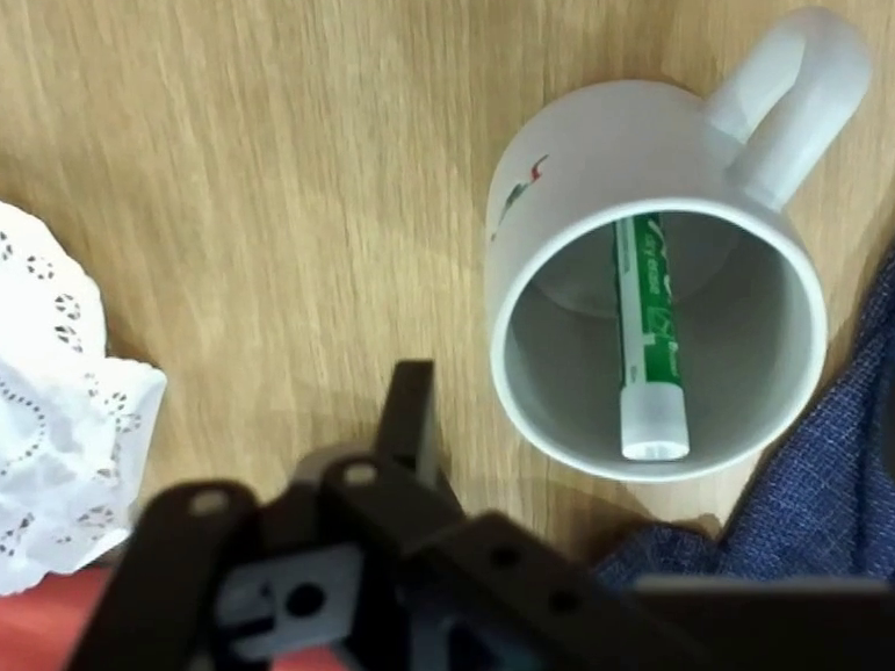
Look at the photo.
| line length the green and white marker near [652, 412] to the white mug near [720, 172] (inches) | 2.4 |
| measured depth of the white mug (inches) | 8.3 |
